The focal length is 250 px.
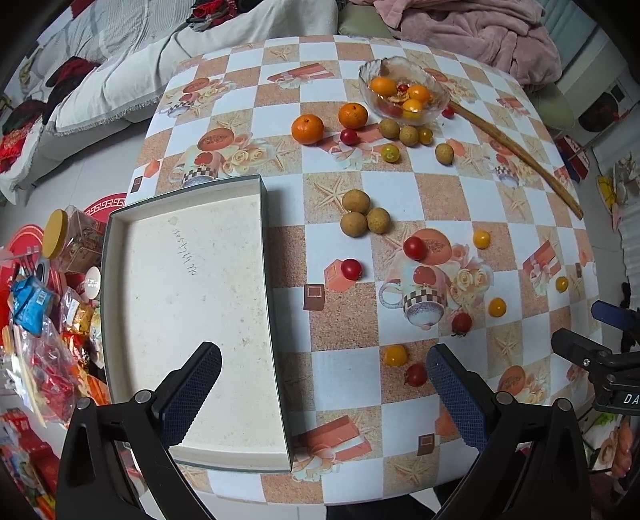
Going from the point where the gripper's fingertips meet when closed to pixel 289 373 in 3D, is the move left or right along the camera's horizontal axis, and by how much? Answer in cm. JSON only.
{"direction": "left", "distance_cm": 3.2}

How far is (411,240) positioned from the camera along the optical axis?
235 mm

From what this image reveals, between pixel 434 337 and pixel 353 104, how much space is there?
28.8 centimetres

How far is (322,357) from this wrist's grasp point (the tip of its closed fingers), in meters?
0.11

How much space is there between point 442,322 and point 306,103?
331mm

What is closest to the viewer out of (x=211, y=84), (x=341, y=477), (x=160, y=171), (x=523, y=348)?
(x=341, y=477)

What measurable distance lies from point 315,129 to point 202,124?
17.9 cm

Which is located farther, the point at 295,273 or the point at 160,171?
the point at 160,171

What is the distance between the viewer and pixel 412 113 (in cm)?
23.9

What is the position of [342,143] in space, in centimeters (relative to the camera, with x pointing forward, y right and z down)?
(27.5, 2.5, -16.0)

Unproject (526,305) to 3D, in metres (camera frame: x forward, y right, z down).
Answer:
(0.239, 0.266, 0.043)

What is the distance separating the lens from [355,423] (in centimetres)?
21.7

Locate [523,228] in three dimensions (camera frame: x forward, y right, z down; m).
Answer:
(0.258, 0.284, -0.063)

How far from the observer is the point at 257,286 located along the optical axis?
0.24m

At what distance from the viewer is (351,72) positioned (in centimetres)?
30.5

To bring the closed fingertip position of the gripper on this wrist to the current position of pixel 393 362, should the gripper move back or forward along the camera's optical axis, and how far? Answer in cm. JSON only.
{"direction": "forward", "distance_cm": 8.5}

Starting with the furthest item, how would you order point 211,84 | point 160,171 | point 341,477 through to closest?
point 211,84
point 160,171
point 341,477

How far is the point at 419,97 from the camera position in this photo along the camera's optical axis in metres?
0.26

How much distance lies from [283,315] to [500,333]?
0.830 ft

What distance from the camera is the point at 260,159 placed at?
27.1 cm

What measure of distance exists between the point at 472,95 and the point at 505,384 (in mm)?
476

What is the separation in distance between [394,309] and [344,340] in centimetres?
5.9

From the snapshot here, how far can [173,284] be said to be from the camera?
237 millimetres

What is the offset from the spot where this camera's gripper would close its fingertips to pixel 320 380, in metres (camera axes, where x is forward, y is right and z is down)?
(0.096, -0.002, 0.071)

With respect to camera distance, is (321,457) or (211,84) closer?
(321,457)

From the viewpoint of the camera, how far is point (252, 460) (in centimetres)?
19.0

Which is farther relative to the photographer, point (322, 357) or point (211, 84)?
point (211, 84)
